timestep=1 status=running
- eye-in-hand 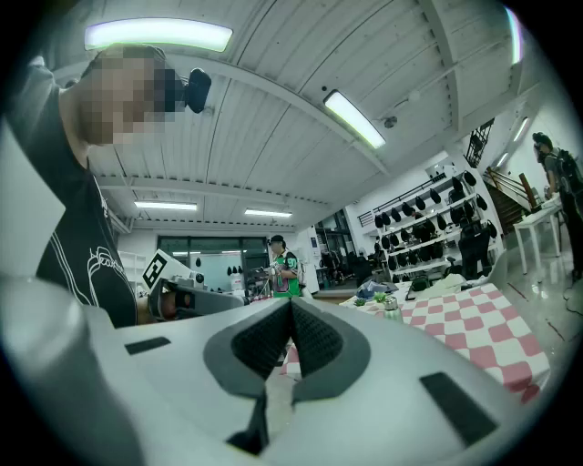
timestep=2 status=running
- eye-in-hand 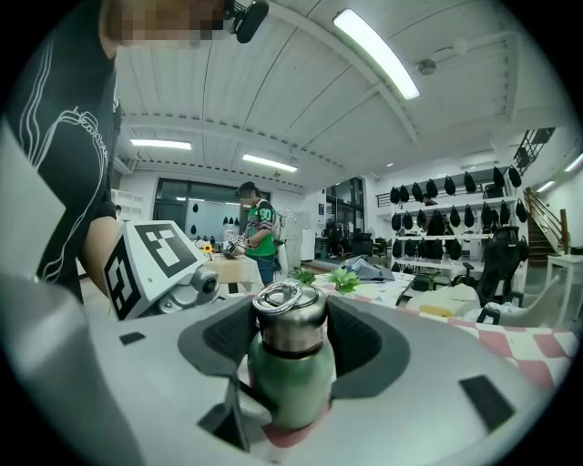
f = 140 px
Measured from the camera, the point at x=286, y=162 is 3.2m away.
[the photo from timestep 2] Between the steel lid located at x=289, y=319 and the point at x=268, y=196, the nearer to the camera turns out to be the steel lid located at x=289, y=319.
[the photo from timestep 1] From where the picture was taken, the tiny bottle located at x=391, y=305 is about 0.4m away.
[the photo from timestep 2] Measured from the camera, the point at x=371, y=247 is 2.6m away.
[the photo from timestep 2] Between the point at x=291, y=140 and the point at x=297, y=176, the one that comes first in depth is the point at x=291, y=140.
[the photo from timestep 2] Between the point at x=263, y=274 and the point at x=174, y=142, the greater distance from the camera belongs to the point at x=174, y=142.
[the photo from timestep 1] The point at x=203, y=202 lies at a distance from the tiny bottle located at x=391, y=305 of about 3.4m.
